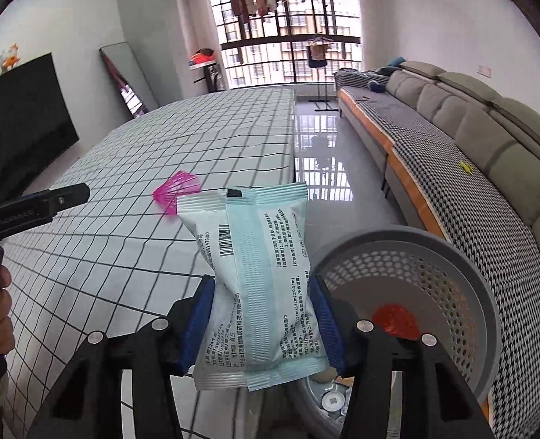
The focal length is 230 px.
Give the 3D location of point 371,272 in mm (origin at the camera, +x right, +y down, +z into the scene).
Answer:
(146, 74, 294)

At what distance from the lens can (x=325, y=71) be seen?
3.11 metres

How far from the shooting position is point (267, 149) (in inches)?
15.00

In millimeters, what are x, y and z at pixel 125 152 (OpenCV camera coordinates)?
(-392, -187, 506)

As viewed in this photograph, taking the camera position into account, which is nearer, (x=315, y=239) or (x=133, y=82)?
(x=315, y=239)

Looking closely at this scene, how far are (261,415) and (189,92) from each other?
266.2 centimetres

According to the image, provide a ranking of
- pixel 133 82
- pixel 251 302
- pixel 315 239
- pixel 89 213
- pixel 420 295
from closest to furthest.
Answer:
pixel 251 302 → pixel 420 295 → pixel 89 213 → pixel 315 239 → pixel 133 82

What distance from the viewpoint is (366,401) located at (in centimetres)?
4.1

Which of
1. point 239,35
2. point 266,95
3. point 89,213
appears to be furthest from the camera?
point 239,35

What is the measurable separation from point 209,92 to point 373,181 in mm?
2496

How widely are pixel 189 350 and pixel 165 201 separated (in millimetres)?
263

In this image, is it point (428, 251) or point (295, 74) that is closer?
point (428, 251)

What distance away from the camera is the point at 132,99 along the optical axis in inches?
65.90

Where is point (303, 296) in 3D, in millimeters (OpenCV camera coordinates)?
(16, 37, 104)

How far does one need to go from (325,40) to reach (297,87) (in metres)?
1.00

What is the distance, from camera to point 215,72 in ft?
8.91

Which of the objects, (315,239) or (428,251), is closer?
(428,251)

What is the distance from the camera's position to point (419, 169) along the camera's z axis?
0.81 m

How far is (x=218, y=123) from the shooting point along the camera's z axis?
1.767 ft

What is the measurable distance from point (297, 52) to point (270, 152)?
3.70 meters

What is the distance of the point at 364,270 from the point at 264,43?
3.91 metres

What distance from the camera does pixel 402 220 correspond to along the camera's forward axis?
1221 millimetres

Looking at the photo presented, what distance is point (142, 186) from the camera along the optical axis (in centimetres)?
35.0
